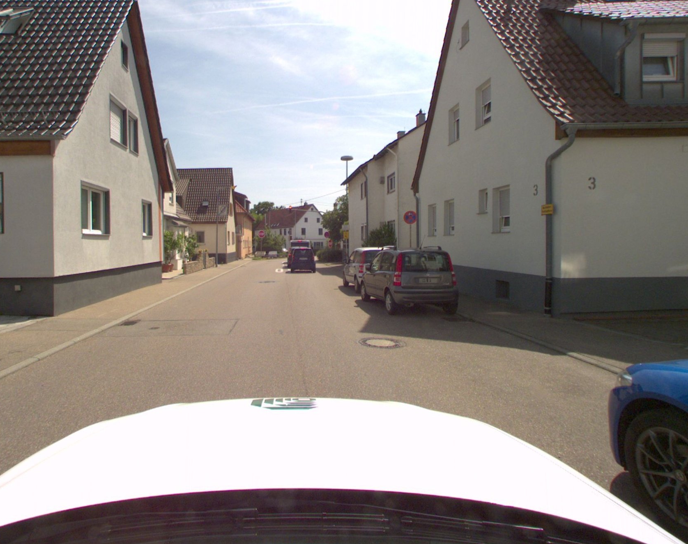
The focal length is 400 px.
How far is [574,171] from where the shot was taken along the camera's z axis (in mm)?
8690

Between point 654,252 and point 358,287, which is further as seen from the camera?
point 358,287

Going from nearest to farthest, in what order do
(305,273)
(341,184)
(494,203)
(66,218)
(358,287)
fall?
(66,218), (494,203), (358,287), (305,273), (341,184)

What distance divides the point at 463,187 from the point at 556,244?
444cm

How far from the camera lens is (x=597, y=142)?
8.72m

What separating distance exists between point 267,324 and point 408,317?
307cm

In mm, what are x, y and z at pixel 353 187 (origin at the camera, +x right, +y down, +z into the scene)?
(550, -6493, 31109)

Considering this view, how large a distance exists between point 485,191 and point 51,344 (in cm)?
1103

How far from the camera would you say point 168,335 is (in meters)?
6.71

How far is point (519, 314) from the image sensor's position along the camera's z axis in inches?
367

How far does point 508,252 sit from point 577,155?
2691mm

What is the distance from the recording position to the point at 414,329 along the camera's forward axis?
25.3ft

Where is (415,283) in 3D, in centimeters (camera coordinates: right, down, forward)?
(145, 23, 894)

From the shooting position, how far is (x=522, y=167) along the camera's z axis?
9.89 m

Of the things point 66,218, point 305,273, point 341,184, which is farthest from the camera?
point 341,184

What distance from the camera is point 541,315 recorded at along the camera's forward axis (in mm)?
9164

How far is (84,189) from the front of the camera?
950 cm

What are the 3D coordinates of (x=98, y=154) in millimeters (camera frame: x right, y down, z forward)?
(-6816, -3215, 9923)

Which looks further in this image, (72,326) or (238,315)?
(238,315)

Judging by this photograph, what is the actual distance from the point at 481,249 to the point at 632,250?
3.44 m

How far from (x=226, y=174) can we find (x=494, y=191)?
3272 cm

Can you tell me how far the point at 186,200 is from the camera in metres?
36.4

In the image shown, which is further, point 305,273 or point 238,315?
point 305,273
